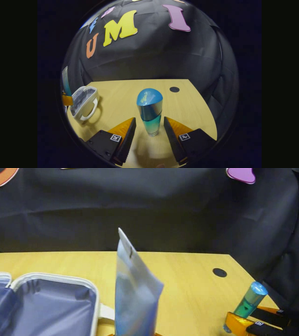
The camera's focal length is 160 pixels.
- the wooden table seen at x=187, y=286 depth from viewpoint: 42.3 cm.
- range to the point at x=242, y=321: 21.0 cm.
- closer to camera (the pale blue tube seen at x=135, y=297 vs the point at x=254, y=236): The pale blue tube seen at x=135, y=297.
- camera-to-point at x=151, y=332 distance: 9.6 cm.
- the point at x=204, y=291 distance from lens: 41.0 cm.
